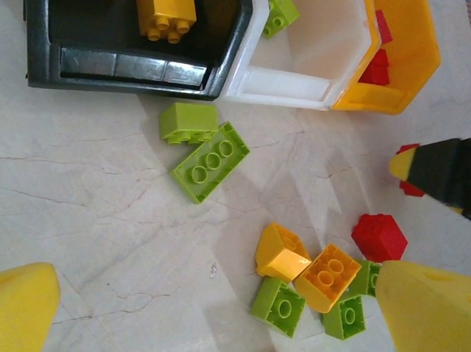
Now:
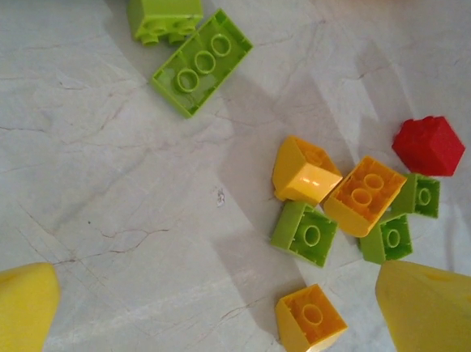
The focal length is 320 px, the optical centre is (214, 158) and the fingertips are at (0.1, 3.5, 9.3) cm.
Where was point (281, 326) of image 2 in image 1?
out of view
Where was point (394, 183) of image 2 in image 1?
[351, 268]
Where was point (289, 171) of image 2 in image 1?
[269, 252]
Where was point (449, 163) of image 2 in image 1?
[395, 254]
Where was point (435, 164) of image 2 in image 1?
[385, 254]
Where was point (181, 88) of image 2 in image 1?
[193, 180]
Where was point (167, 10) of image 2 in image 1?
[193, 125]
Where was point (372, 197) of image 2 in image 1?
[334, 278]
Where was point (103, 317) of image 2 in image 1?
out of view
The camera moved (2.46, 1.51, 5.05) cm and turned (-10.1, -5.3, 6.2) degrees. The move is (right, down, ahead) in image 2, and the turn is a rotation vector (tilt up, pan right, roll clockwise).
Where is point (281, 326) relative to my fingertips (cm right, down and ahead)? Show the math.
In image 1: out of view, so can't triangulate
Depth ≈ 20.7 cm
Right of the camera = (x - centre x) * depth / focal length = (281 - 214) * 20.7 / 320 = 4.3 cm
Down from the camera = (y - centre y) * depth / focal length = (326 - 158) * 20.7 / 320 = 10.9 cm
Offset = (right, down, depth) - fingertips = (4.3, 10.9, 20.7) - (0.1, 3.5, 9.3) = (4.2, 7.4, 11.4) cm
Between the fingers? no
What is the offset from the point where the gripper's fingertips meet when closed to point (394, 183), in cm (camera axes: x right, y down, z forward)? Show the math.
In image 1: (351, 268)
Lens distortion: small, but there's too little parallax to triangulate reliably
Depth ≈ 22.3 cm
Right of the camera ≈ 12.7 cm
Down from the camera ≈ 1.7 cm
Offset = (right, down, depth) - fingertips = (12.7, 1.7, 22.3) - (0.1, 3.5, 9.3) = (12.6, -1.8, 13.0) cm
Between the fingers? no
